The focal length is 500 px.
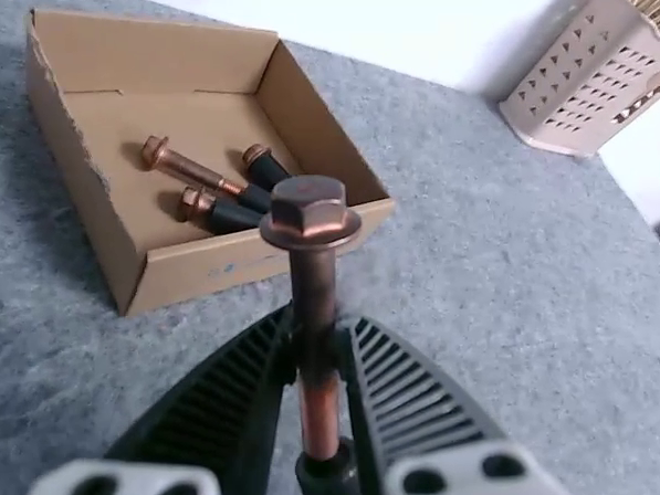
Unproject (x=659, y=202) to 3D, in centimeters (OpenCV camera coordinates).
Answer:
(58.7, -8.0, 88.9)

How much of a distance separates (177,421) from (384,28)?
450 mm

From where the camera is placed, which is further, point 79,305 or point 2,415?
point 79,305

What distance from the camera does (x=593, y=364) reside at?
37.6cm

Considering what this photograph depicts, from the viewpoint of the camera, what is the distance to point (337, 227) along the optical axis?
0.342ft

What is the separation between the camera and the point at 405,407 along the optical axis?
9.0 cm

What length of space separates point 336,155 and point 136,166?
0.393 feet

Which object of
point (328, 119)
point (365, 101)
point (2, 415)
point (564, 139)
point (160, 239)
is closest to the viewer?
point (2, 415)

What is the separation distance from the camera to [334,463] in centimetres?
13.5

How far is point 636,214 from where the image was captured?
595 millimetres

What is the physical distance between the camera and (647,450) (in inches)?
13.61

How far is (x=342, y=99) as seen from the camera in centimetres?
43.7

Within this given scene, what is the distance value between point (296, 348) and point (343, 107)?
34.4 cm

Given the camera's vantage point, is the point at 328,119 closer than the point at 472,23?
Yes

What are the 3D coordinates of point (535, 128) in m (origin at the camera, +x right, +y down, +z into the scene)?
(0.226, -0.131, 0.548)

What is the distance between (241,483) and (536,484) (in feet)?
0.149

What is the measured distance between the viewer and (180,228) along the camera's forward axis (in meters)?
0.271

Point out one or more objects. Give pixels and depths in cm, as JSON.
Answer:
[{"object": "perforated holder", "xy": [592, 73], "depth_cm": 49.5}, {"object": "copper bolt", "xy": [310, 218], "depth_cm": 10.1}]
